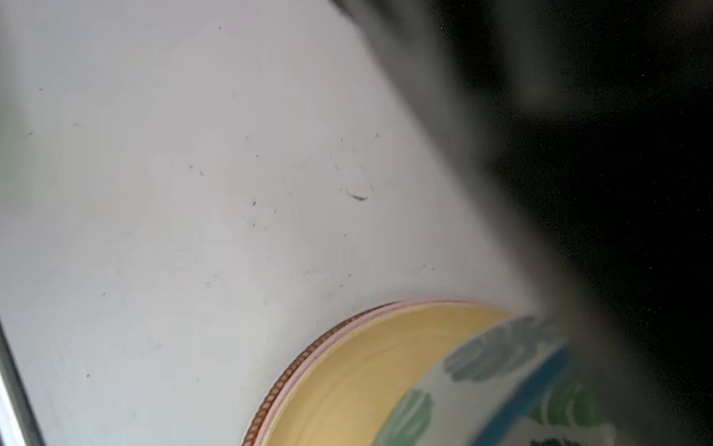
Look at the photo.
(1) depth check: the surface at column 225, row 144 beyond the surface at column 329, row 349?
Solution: Yep
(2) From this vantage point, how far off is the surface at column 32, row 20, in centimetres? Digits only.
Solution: 28.1
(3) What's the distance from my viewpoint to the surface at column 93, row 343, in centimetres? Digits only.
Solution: 24.8
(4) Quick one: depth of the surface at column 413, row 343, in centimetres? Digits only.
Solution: 24.5
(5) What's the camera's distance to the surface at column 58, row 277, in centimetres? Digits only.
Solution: 25.2
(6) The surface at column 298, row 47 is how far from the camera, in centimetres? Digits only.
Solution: 31.5
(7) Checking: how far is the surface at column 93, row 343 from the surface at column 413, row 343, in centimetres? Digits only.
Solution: 16.8
